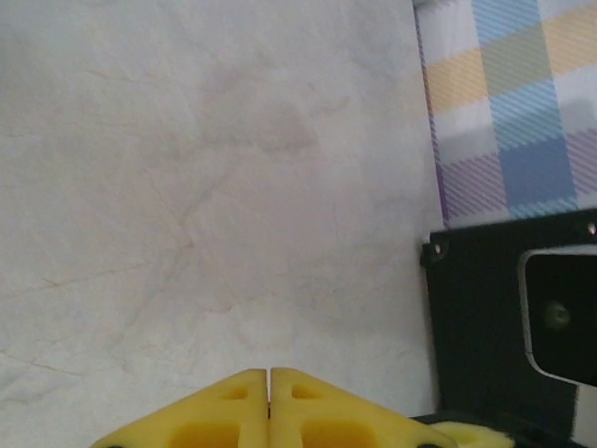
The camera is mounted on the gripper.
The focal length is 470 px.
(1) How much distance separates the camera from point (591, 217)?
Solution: 48.9 cm.
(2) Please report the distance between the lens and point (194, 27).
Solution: 34.8 cm.
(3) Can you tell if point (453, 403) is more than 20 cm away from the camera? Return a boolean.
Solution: True
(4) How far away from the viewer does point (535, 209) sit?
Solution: 68.8 cm.
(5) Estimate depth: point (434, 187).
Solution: 69.3 cm.
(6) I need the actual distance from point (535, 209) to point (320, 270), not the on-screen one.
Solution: 41.8 cm.
